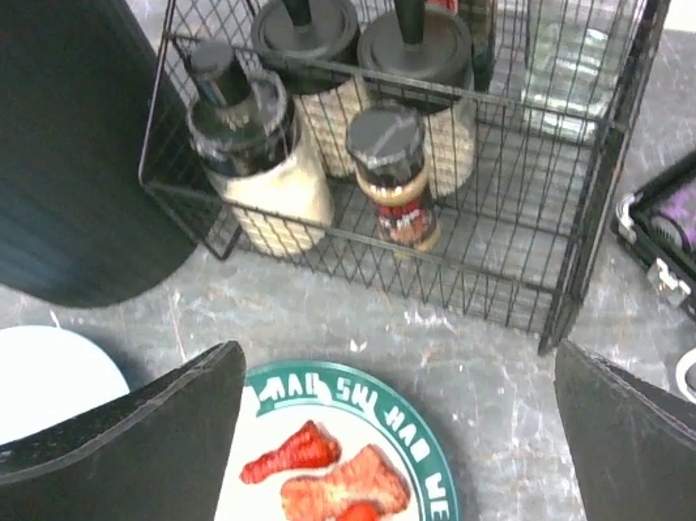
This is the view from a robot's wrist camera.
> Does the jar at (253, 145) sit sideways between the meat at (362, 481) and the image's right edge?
no
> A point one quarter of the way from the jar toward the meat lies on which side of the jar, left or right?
right
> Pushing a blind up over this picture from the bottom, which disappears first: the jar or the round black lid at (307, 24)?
the jar
